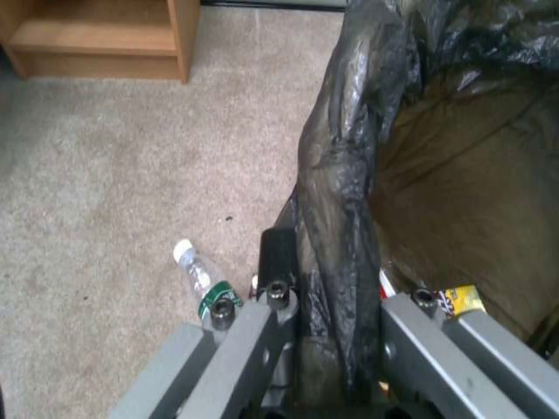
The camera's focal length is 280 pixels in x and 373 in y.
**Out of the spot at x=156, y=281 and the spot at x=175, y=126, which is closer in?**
Going with the spot at x=156, y=281.

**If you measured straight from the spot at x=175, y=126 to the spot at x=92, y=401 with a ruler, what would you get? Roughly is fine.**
Roughly 47 cm in a straight line.

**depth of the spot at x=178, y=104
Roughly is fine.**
Looks like 75 cm.

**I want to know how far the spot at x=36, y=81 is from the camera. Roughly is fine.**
Its depth is about 75 cm.

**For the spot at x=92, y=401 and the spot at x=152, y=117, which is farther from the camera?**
The spot at x=152, y=117.

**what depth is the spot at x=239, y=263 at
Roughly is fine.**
54 cm or so.

